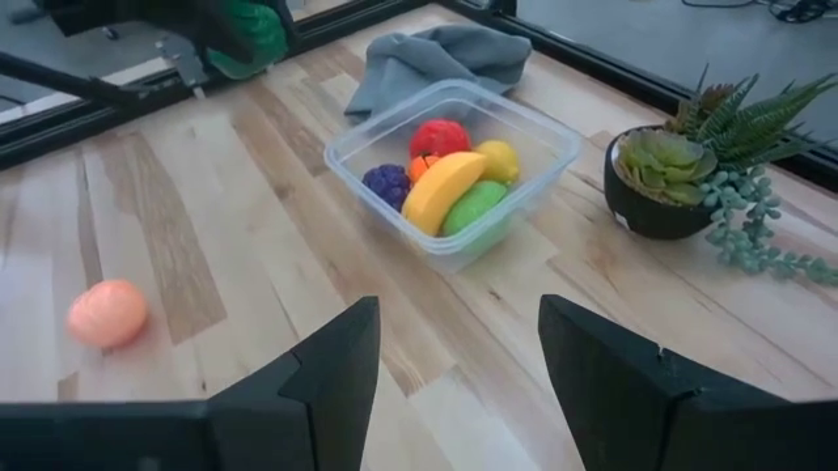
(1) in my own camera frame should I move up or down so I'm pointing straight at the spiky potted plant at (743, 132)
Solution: Up.
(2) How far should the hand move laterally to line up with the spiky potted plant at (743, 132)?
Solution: Right: 21 cm.
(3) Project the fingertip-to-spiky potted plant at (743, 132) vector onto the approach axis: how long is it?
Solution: About 20 cm.
